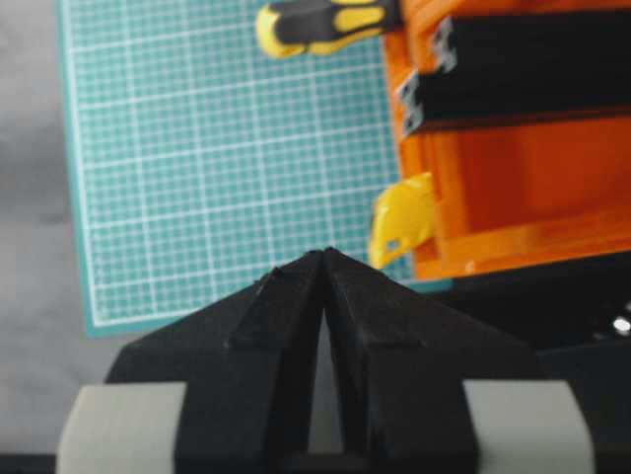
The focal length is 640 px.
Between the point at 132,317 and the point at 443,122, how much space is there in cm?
33.7

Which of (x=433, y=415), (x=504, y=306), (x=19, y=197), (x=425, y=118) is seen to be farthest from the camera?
(x=19, y=197)

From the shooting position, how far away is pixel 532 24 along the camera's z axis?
0.242m

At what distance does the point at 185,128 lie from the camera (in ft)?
1.651

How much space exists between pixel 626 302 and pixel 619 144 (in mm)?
206

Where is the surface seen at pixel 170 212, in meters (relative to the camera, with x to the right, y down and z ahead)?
(-0.111, -0.026, 0.501)

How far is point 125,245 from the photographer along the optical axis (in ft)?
1.645

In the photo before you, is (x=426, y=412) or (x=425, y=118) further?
(x=425, y=118)

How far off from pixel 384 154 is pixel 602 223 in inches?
11.02

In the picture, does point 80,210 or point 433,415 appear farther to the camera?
point 80,210

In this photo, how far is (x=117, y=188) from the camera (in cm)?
50.3

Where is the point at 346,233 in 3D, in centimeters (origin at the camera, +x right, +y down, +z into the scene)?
(2.7, -1.0, 49.4)

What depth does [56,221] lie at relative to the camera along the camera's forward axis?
53.1cm

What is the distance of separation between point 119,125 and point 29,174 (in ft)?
0.329

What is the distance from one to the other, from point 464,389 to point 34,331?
0.509m

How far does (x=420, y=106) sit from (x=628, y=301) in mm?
288

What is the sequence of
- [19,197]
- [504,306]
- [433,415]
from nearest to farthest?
[433,415] < [504,306] < [19,197]

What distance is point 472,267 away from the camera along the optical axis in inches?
9.82

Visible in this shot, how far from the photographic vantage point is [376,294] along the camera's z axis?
11.2 cm

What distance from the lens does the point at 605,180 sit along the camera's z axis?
0.275 metres

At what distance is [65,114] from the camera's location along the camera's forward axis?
1.672 feet

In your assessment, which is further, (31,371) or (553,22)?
(31,371)

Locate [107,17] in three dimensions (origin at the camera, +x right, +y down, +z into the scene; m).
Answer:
(-0.162, -0.182, 0.510)
